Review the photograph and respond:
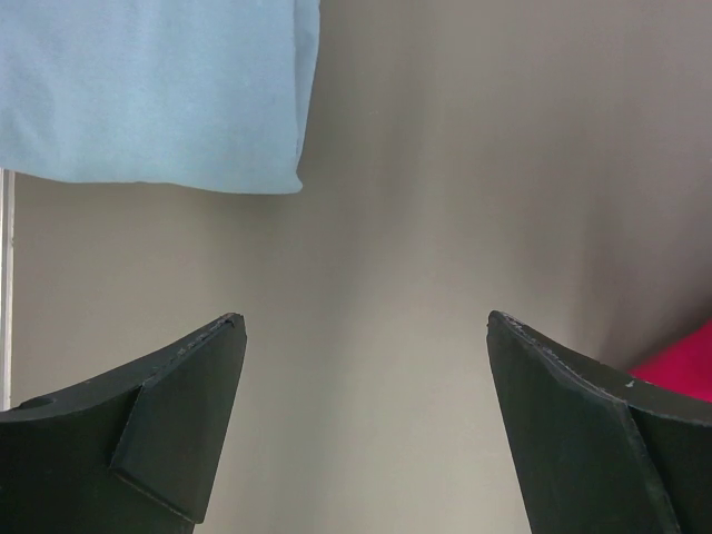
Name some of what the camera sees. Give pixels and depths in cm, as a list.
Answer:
- folded grey-blue t-shirt [157, 90]: 22.7 cm

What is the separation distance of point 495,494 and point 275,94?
1.104 feet

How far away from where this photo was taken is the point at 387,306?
320 millimetres

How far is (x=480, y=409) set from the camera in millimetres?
337

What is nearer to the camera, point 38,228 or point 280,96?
point 280,96

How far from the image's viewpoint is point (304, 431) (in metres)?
0.33

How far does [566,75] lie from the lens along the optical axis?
31.0 centimetres

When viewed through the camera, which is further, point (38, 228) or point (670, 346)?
point (670, 346)

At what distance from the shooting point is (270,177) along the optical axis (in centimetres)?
25.4

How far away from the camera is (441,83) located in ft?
1.00

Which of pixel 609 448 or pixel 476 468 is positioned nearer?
pixel 609 448

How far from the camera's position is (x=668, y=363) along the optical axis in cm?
32.3

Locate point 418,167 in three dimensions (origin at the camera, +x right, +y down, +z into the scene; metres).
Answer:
(0.041, -0.072, 0.310)

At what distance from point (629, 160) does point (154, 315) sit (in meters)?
0.37

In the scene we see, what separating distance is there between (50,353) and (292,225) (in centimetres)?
19.5

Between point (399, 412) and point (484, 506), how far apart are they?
109 mm

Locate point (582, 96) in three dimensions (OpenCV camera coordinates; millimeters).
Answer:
(161, -125, 313)

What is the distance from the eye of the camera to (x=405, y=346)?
1.068 feet
